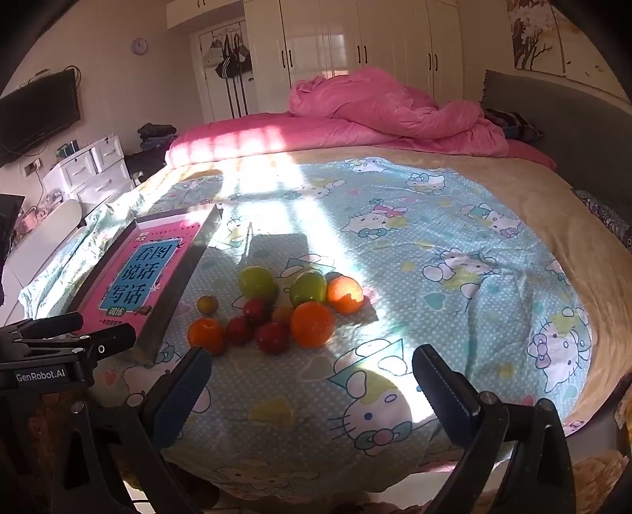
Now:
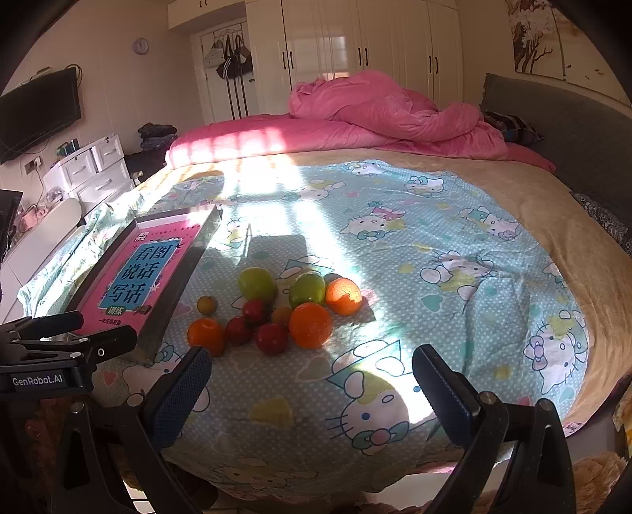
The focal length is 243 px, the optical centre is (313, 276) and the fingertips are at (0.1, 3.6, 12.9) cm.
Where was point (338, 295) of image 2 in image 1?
[340, 294]
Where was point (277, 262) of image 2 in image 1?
[278, 260]
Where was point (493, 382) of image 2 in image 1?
[497, 381]
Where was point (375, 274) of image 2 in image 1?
[376, 272]
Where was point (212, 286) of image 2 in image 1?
[213, 285]
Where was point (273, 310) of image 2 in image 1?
[274, 309]
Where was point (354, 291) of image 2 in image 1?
[355, 290]
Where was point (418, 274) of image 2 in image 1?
[420, 272]
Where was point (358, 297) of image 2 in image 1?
[359, 296]
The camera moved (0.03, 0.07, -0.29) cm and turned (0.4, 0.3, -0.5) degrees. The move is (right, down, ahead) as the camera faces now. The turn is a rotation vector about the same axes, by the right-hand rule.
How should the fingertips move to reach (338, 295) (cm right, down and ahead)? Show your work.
Match in image 1: (340, 294)
Lens distortion: small
Without the rotation = (340, 294) rotated by (-0.4, -0.3, 0.5) degrees = (339, 296)
Shift in x = 339 - 338 = 1 px, too small to triangulate
Estimated depth ≈ 23.9 cm
Right of the camera = (x - centre x) * depth / focal length = (338 - 313) * 23.9 / 243 = 2.5 cm
Down from the camera = (y - centre y) * depth / focal length = (295 - 276) * 23.9 / 243 = 1.9 cm
Offset = (right, down, depth) - fingertips = (2.5, 1.9, 23.9) - (0.1, 3.6, 12.9) = (2.4, -1.7, 11.0) cm
Is that point where the fingertips would close? no
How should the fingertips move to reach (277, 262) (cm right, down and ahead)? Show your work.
Match in image 1: (278, 260)
Lens distortion: small
Without the rotation = (278, 260) rotated by (-0.4, -0.3, 0.5) degrees = (277, 261)
Shift in y = 261 - 262 = -1 px, too small to triangulate
Estimated depth ≈ 32.5 cm
Right of the camera = (x - centre x) * depth / focal length = (277 - 313) * 32.5 / 243 = -4.8 cm
Down from the camera = (y - centre y) * depth / focal length = (262 - 276) * 32.5 / 243 = -1.9 cm
Offset = (right, down, depth) - fingertips = (-4.8, -1.9, 32.5) - (0.1, 3.6, 12.9) = (-4.9, -5.5, 19.6) cm
Is that point where the fingertips would close? no
